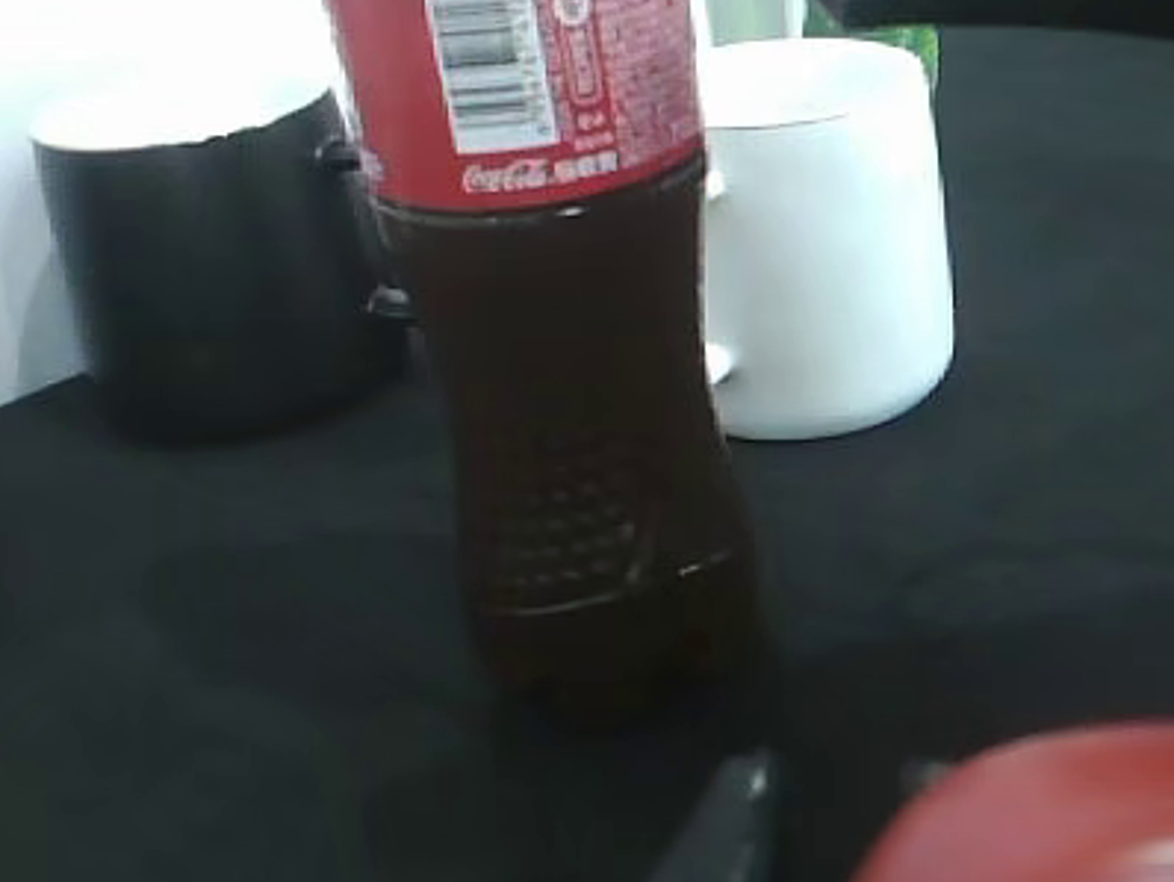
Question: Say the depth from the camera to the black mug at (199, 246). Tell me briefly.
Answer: Around 38 cm.

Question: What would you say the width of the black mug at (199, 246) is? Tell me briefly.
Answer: I'd say 8 cm.

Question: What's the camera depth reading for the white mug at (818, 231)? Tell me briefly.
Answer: 35 cm or so.

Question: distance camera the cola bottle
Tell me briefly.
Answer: Somewhere near 24 cm.

